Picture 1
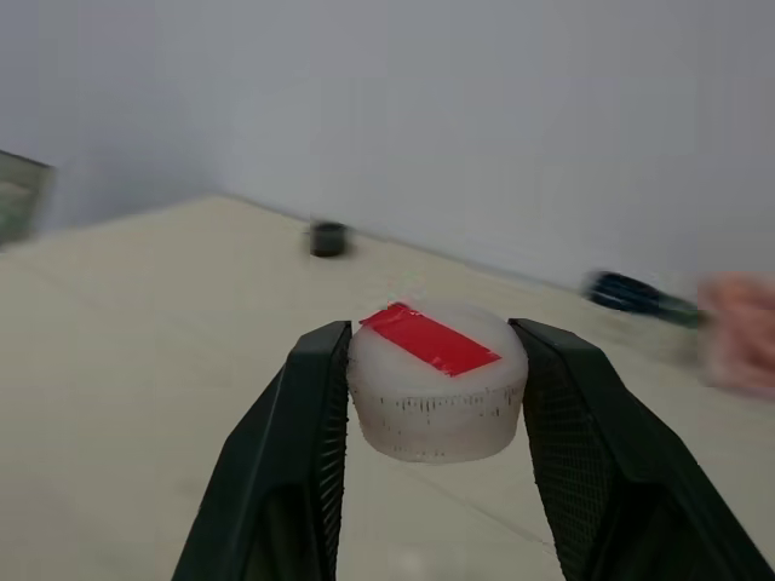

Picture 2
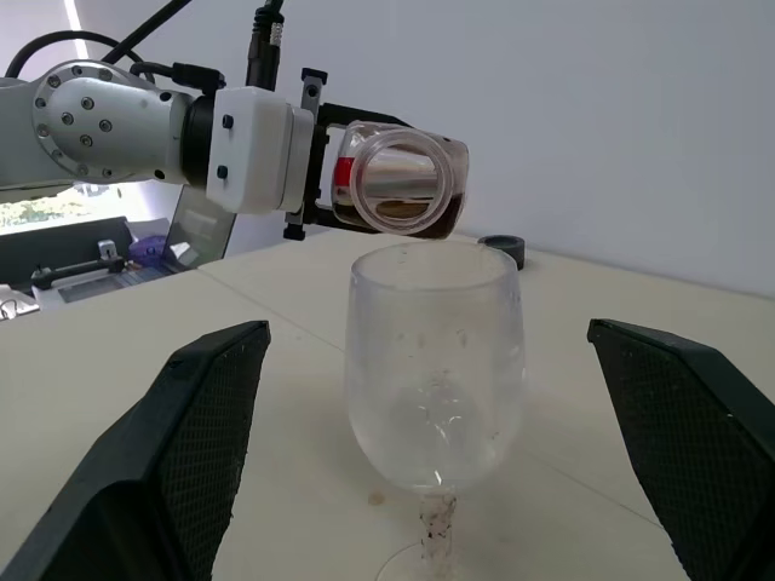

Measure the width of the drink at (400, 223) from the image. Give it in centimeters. 5.3 centimeters
